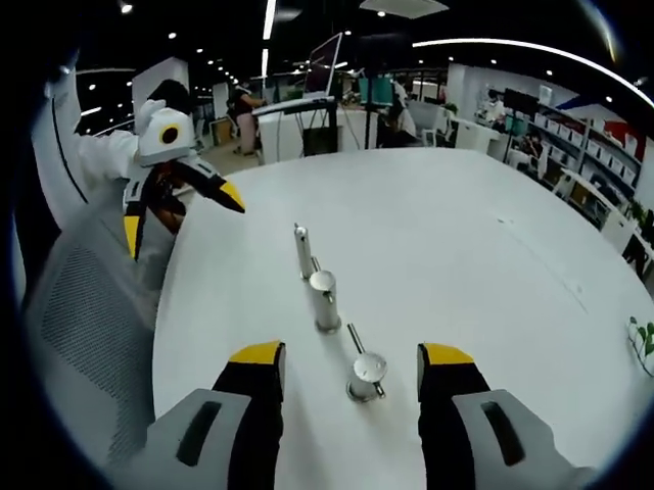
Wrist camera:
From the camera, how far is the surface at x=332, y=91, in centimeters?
55.1 cm, roughly.

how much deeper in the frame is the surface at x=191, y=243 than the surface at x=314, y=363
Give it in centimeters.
My estimate is 13.0 cm.

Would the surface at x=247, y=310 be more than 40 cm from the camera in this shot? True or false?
False

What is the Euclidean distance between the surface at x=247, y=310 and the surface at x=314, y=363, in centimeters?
Around 9.2 cm, point to point.

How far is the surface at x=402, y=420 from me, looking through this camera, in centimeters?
Depth: 12.7 cm.

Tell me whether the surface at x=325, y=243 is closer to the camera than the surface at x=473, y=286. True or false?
False

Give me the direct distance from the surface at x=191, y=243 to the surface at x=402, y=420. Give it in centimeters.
Straight line: 36.9 cm.

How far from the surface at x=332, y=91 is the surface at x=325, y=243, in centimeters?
Approximately 55.4 cm.

